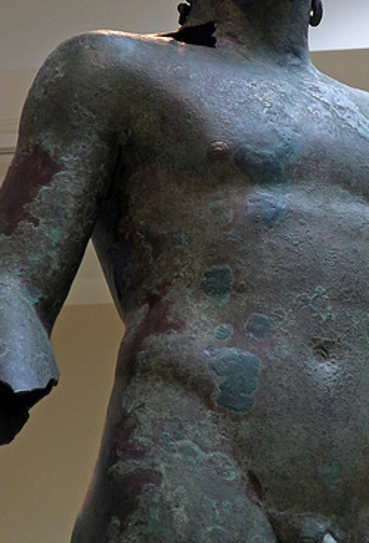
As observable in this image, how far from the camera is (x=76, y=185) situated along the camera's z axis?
8.03 ft

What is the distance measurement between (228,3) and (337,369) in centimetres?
92

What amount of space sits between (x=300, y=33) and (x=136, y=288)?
2.49 feet

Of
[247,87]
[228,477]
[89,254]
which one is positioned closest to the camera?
[228,477]

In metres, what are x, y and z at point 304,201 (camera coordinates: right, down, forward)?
(0.21, -0.12, 2.44)

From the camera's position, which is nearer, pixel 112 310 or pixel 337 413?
pixel 337 413

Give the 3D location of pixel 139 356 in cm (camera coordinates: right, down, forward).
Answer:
(-7, 14, 228)

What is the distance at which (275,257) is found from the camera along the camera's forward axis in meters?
2.34

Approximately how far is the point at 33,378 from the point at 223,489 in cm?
34

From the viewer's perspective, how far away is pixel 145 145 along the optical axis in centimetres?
250

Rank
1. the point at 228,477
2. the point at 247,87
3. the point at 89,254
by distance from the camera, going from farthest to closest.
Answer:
the point at 89,254 > the point at 247,87 > the point at 228,477

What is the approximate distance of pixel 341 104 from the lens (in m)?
2.69

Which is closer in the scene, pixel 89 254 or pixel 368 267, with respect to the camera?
pixel 368 267

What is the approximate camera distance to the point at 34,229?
7.86 feet

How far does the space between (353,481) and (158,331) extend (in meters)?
0.39

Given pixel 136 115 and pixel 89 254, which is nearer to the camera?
pixel 136 115

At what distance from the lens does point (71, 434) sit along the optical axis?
1047 centimetres

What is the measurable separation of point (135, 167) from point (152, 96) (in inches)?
5.3

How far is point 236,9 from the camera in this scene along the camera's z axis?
2832mm

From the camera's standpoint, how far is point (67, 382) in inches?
421

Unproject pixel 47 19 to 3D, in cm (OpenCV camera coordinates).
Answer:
(-80, -147, 813)

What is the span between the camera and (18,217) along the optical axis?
7.89 feet

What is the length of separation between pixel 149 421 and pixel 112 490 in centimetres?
12
